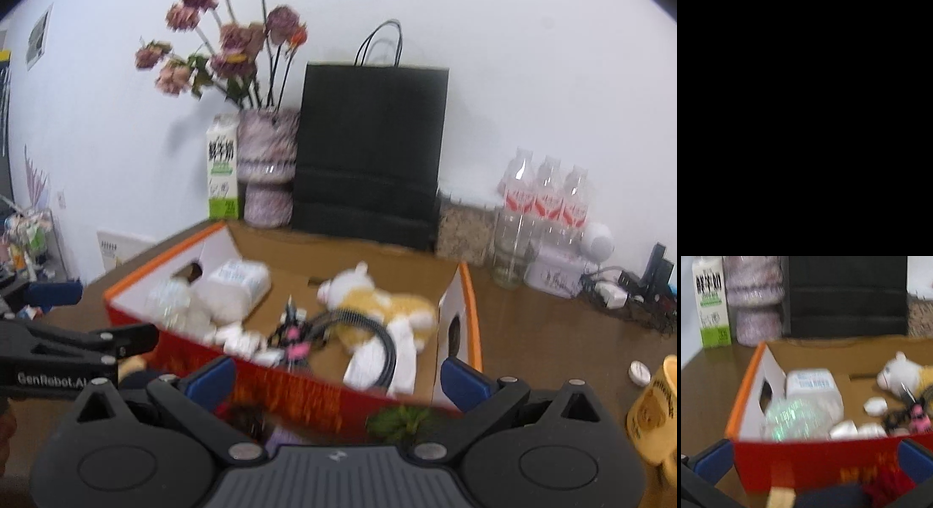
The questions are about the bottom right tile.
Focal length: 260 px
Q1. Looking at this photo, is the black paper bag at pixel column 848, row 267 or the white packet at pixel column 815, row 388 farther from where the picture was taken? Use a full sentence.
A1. Given the black paper bag at pixel column 848, row 267 and the white packet at pixel column 815, row 388, the farther one from the lens is the black paper bag.

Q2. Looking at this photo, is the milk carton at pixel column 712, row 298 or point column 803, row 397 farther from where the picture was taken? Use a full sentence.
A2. Given the milk carton at pixel column 712, row 298 and point column 803, row 397, the farther one from the lens is the milk carton at pixel column 712, row 298.

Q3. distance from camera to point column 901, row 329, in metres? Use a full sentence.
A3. The estimated depth of point column 901, row 329 from the camera is 0.542 metres.

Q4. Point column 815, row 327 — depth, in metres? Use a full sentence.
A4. Point column 815, row 327 lies at roughly 0.551 metres from the camera.

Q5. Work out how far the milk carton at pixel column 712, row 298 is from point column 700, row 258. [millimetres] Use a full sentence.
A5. The distance of the milk carton at pixel column 712, row 298 from point column 700, row 258 is about 103 millimetres.

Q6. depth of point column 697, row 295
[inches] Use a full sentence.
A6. Point column 697, row 295 appears at a camera distance of 21.0 inches.

